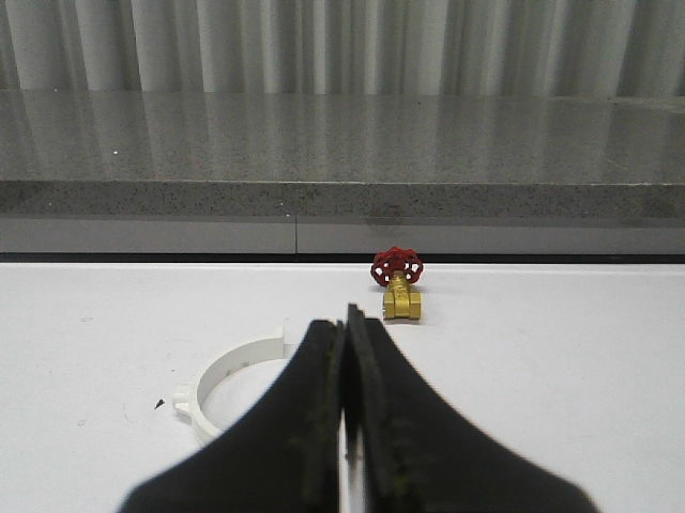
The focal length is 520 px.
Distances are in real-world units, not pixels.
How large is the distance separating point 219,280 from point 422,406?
49.3 centimetres

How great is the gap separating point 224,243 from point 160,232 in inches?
2.79

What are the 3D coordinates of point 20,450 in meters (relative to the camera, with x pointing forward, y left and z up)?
(0.342, 0.209, -0.141)

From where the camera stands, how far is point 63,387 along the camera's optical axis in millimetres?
399

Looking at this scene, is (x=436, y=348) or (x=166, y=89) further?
(x=166, y=89)

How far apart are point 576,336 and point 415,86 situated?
0.75 meters

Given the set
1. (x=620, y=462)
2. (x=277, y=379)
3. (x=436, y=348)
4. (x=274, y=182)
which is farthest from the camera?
(x=274, y=182)

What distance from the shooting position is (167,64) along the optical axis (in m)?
1.08

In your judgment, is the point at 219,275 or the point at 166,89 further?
the point at 166,89

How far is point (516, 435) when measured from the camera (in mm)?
356

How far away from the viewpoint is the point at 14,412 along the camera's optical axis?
37.5 cm

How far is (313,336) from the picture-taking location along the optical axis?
113mm

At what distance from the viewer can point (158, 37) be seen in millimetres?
1054

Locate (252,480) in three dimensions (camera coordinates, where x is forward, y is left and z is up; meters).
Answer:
(0.061, 0.011, -0.029)

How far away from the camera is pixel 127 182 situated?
1.820 feet

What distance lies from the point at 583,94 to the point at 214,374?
1.02 metres

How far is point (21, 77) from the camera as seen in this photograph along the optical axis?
1.08 m

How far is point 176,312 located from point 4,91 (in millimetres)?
893

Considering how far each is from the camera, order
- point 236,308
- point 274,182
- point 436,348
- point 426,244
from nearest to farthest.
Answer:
point 436,348 < point 236,308 < point 274,182 < point 426,244

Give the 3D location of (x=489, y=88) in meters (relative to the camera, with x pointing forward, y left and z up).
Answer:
(1.087, -0.301, 0.298)

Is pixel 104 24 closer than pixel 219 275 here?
No

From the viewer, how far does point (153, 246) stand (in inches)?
23.32

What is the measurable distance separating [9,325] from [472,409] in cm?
40.8
